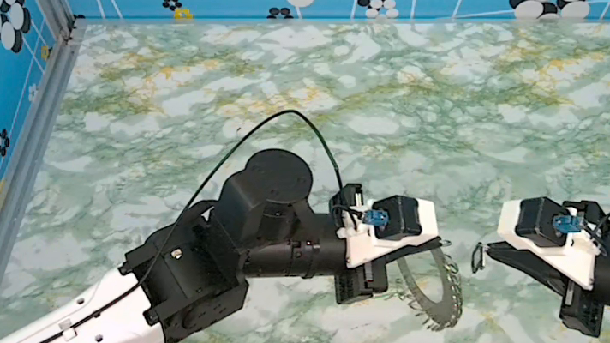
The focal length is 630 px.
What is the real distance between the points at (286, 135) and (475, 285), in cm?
38.1
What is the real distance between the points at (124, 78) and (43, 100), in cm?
16.4
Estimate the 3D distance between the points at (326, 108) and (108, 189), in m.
0.38
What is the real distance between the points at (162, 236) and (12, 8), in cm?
74.2
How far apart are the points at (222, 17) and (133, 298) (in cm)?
82.5
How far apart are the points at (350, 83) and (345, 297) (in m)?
0.59
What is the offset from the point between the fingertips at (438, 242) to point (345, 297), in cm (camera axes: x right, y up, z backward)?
-9.2, -4.0, 4.2
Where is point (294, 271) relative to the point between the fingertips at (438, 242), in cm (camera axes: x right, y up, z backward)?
-13.8, -0.9, 6.4
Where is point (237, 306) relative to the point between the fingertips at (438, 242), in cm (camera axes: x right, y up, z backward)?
-18.5, -3.1, 9.1
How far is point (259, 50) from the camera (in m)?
1.19
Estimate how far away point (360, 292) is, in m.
0.55
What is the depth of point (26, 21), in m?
1.15
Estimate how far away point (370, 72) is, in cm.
114.9
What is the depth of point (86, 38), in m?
1.21
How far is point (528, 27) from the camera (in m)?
1.22
